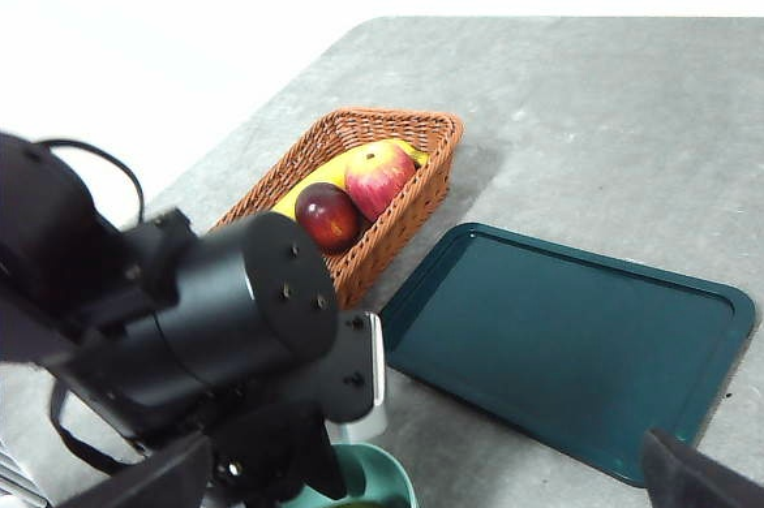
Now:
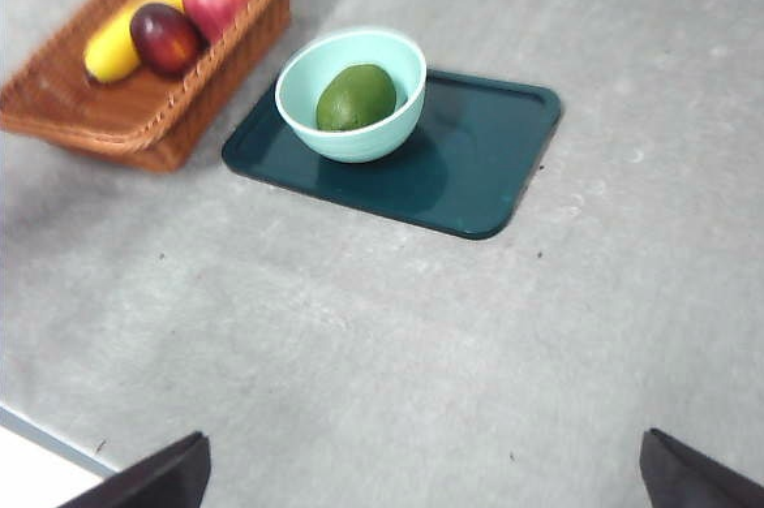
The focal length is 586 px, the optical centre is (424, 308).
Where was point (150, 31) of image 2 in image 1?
[311, 214]
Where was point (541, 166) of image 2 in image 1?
[729, 393]
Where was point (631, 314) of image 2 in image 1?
out of view
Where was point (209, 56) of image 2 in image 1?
[361, 243]
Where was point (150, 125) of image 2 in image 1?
hidden
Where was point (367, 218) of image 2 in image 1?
[507, 434]
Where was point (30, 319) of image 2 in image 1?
hidden
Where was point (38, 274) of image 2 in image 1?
hidden
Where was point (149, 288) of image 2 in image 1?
hidden
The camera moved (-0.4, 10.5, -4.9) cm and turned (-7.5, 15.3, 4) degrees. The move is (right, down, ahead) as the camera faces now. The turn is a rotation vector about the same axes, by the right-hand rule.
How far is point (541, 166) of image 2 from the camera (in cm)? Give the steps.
Same point in image 1: (729, 393)
Lens distortion: small
Without the rotation = (729, 393) rotated by (7.5, -15.3, -4) degrees = (551, 297)
Parallax in y = 297 − 166 = 131 px
Pixels from centre = 297 − 308 = -11 px
Depth = (focal length × move down − pixels from centre × move ahead) / parallax = (586 × 10.5 − (-11) × (-4.9)) / 131 = (6153 − 53.9) / 131 = 6099.1 / 131 = 46.6 cm
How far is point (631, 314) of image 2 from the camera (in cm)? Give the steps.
Same point in image 1: out of view, so can't triangulate
Depth by eye ≈ 38.9 cm
